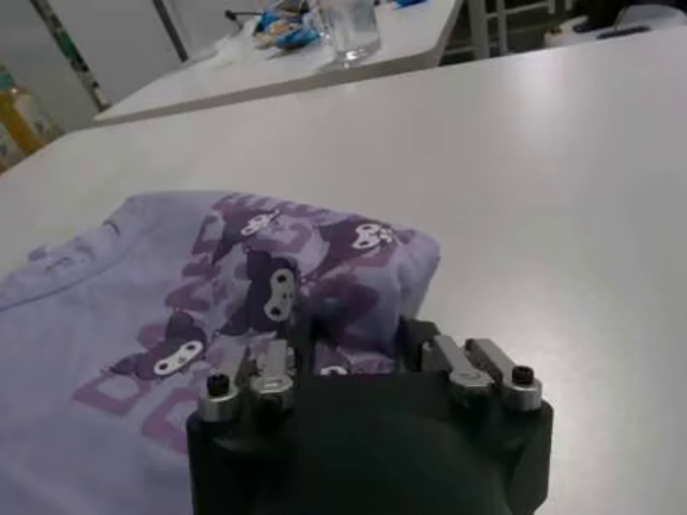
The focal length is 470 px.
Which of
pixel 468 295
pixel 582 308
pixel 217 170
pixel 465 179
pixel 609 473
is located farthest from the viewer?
pixel 217 170

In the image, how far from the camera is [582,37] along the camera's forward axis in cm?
185.2

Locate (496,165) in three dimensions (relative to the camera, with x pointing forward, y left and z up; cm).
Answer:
(32.7, -11.0, 6.6)

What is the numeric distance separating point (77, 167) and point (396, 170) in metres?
0.46

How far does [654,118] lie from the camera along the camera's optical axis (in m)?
0.31

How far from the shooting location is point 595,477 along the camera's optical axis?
0.15m

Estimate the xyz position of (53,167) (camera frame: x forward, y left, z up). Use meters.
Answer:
(0.647, 0.389, 0.121)

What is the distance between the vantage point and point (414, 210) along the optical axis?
0.31 metres

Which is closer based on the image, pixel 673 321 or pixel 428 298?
pixel 673 321

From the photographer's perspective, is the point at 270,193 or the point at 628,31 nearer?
the point at 270,193

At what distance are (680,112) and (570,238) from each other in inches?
6.20

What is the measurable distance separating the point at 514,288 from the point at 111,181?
47.6 cm

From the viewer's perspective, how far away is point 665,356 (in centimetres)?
18.0

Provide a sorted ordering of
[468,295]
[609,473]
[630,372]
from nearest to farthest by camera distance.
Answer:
[609,473] → [630,372] → [468,295]

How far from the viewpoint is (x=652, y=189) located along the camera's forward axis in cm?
25.8

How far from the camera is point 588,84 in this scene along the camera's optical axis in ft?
1.25

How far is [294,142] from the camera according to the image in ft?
1.55

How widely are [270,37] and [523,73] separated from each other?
1.923ft

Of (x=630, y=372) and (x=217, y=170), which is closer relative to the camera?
(x=630, y=372)

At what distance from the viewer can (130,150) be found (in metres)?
0.61

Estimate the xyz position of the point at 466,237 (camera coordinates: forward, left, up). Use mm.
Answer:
(276, -75, 12)

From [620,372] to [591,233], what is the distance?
3.65 inches

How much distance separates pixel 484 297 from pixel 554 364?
5.2 cm
